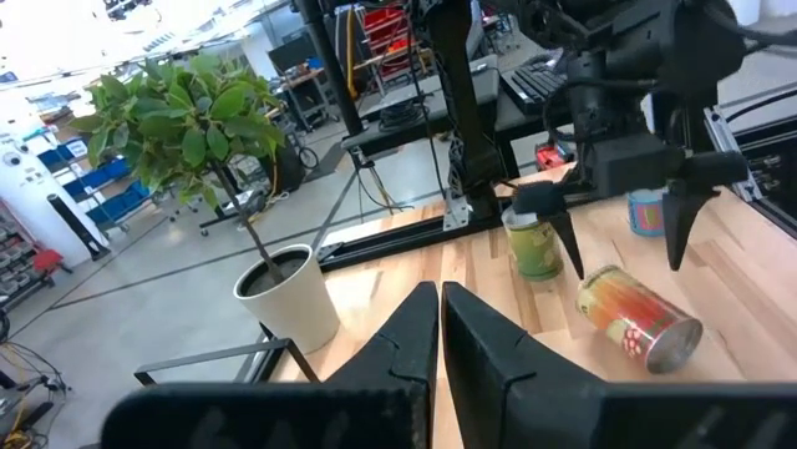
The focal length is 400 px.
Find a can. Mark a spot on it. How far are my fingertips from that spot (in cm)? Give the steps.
Where the fingertips would meet: pixel (439, 299), depth ≈ 11.0 cm
Can: pixel (645, 324), depth ≈ 38.6 cm
Forward = object depth - fingertip depth = 38.6 - 11.0 = 27.6 cm
Right of the fingertips ≈ 22.5 cm
Down from the fingertips ≈ 7.4 cm
Total distance = √(forward² + right² + down²) = √(27.6² + 22.5² + 7.4²) = 36.4 cm
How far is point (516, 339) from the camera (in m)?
0.071
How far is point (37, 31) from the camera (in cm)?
467.0
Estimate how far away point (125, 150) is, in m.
0.461
